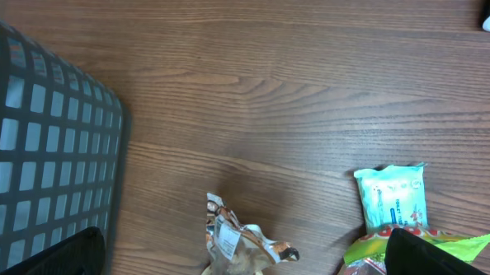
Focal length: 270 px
[INFO] axial distance tip to the teal packet at (391, 186): 8 inches
[INFO] the teal packet at (391, 186) sideways correction: Right by 7 inches
